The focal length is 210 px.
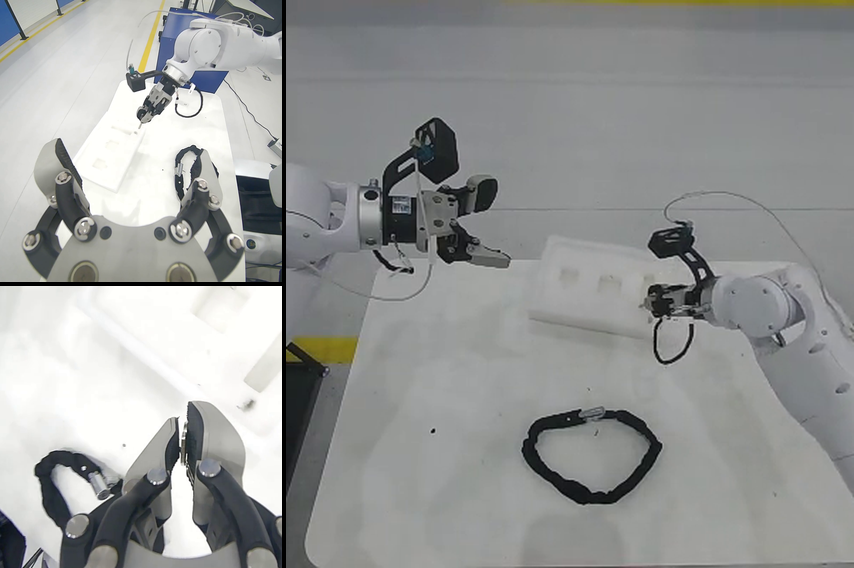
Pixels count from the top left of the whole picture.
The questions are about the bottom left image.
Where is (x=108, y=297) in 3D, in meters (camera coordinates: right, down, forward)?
(-0.044, -0.164, 0.269)

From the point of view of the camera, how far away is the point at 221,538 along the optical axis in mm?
76

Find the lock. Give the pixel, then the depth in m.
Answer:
(49, 485), 0.397 m

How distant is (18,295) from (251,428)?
44.5 cm

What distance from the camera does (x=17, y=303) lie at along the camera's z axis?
401mm

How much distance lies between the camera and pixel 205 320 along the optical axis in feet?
0.73

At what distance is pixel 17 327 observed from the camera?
408 mm

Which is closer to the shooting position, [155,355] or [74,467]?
[155,355]

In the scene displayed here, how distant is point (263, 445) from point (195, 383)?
0.328ft

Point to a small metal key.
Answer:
(183,435)

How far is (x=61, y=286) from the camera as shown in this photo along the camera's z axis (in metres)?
0.35

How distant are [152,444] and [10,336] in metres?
0.43

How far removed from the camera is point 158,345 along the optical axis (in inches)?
9.74

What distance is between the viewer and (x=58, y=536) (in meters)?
0.43

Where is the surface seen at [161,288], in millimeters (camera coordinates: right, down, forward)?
(21, -164, 239)

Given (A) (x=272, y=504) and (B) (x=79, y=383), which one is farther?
(B) (x=79, y=383)

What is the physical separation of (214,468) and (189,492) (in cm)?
22.7

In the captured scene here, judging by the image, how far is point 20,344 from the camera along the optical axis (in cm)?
40.9

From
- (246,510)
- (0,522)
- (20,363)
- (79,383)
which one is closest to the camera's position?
(246,510)
